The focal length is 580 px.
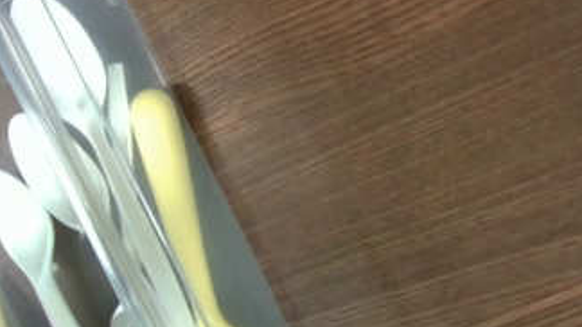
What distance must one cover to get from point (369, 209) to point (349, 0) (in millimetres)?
88

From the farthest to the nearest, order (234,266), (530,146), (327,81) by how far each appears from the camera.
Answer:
(234,266), (327,81), (530,146)

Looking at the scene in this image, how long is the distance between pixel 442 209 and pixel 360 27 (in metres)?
0.083

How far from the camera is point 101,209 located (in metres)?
0.264

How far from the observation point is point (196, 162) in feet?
0.869

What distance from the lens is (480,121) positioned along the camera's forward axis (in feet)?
0.751

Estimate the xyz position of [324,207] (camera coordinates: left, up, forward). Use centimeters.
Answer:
(-1.5, -1.9, 25.4)

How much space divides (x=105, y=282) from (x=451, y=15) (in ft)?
0.656

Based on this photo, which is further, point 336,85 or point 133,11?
point 133,11

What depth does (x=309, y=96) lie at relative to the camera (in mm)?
249

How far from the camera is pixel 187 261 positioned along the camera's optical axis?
0.851ft

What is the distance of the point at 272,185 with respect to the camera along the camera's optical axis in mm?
260

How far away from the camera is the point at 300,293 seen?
0.264 meters

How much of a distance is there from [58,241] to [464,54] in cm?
20.2

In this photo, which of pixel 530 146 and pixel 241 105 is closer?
pixel 530 146

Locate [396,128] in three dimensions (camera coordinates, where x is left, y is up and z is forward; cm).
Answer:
(-4.4, 1.5, 24.0)

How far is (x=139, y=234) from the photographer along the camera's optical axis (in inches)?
10.36

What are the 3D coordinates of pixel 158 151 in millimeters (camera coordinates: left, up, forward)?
(55, 5, 256)

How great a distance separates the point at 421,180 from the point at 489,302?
0.194 ft

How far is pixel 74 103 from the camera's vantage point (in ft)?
0.860

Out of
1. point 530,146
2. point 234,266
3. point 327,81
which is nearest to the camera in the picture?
point 530,146

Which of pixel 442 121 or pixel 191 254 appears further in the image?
pixel 191 254

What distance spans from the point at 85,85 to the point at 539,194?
19.6cm
